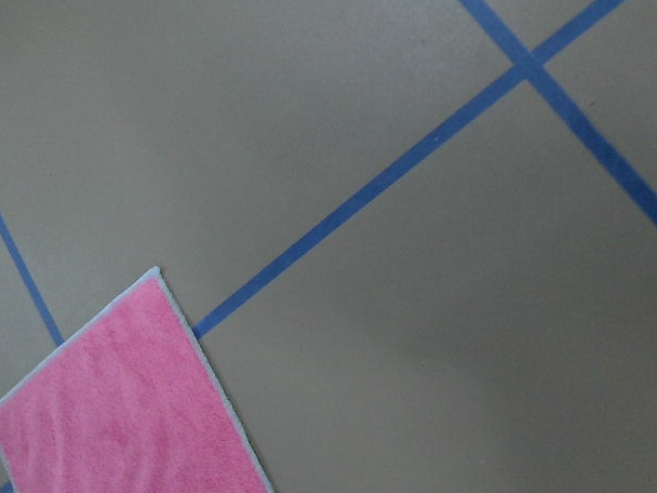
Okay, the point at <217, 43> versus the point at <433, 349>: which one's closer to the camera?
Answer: The point at <433, 349>.
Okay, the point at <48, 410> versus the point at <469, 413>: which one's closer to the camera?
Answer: The point at <469, 413>.
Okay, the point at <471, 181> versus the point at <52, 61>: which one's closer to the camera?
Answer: The point at <471, 181>.
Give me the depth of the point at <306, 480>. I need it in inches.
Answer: 12.1 inches.
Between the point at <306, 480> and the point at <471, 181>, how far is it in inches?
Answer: 8.0 inches.
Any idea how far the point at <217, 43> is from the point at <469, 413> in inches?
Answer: 11.1 inches.
